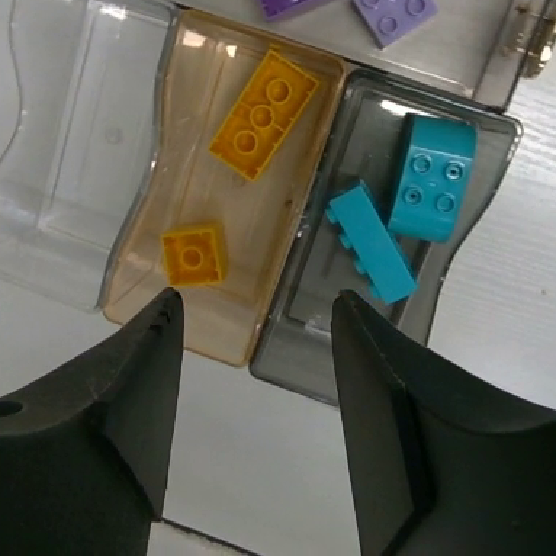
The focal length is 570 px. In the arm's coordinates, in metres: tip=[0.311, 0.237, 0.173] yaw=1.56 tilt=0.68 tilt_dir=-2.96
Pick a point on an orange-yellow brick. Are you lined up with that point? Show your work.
Orange-yellow brick: at (280, 87)
Spot straight below the gripper: (302, 208)
Offset right in the picture: about -0.014 m
Offset up in the picture: about 0.060 m
Picture right, in the arm's axes = (cos(yaw), sin(yaw)) = (cos(1.56), sin(1.56)) = (0.011, 1.000)
Picture up, in the arm's axes = (-sin(yaw), cos(yaw)) = (-1.000, 0.011)
Move = offset right * picture right + offset up * picture up = -0.014 * (0.011, 1.000) + 0.060 * (-1.000, 0.011) = (-0.060, -0.013) m
Target = tip + move = (0.311, 0.237) + (-0.060, -0.013) = (0.251, 0.224) m
Distance to move = sqrt((-0.060)^2 + (-0.013)^2) = 0.061 m
Lined up (within 0.02 m)? 0.061 >= 0.02, so no
